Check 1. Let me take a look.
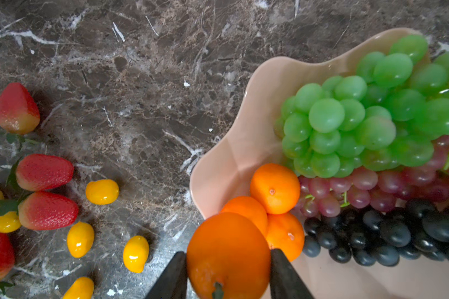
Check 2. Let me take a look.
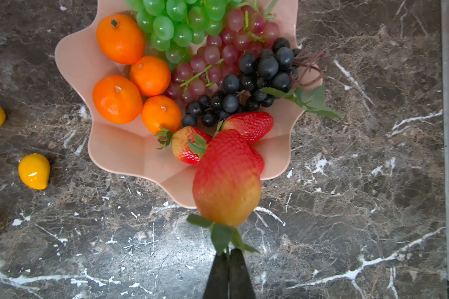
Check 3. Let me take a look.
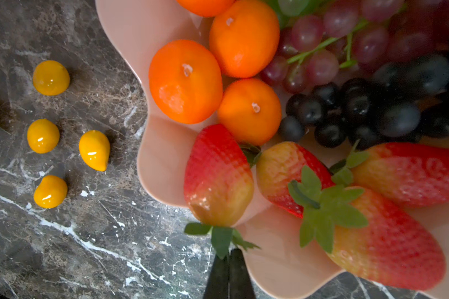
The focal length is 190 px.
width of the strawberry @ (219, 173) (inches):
1.4
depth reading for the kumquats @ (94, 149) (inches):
7.0
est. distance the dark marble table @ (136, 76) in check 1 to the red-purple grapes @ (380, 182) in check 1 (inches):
10.6
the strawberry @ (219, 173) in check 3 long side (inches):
2.0
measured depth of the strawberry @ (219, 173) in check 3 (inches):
3.6
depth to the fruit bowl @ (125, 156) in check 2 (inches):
7.4
